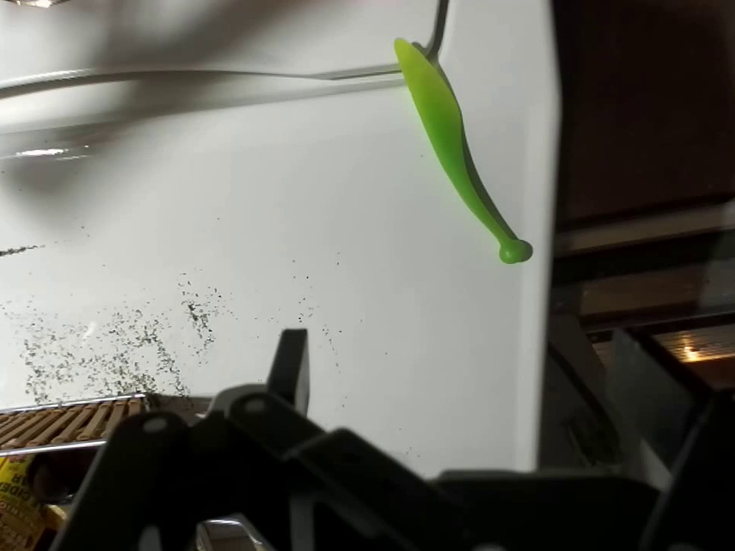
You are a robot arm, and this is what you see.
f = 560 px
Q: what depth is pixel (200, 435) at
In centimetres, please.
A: 11.1 cm
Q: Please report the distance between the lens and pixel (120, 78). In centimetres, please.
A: 37.1 cm
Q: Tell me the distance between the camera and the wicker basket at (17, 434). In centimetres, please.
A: 44.0 cm
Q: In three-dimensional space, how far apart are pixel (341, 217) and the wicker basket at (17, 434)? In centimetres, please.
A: 31.1 cm
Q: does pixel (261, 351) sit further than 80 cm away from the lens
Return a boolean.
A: False
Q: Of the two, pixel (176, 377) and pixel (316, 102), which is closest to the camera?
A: Pixel (316, 102)
